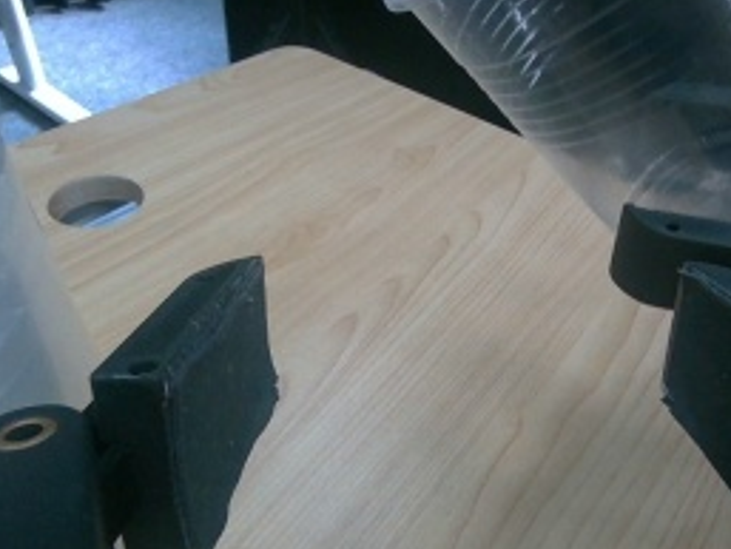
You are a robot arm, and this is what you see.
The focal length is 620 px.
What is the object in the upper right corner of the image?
It is a transparent, ribbed object that resembles a plastic cup.
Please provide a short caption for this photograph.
Dark gripper jaws extend over a wood-grain tabletop.
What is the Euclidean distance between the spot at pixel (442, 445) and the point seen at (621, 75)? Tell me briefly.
~175 millimeters
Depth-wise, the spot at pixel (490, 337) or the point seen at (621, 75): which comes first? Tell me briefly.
Should be the point seen at (621, 75).
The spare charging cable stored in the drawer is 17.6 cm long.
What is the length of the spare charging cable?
The spare charging cable is 17.6 cm long.
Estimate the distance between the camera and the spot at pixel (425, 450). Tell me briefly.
Its depth is about 249 millimeters.
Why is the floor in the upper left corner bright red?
It is not red; it is bluish-grey.
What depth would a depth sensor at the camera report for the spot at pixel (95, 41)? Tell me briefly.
Close to 1933 millimeters.
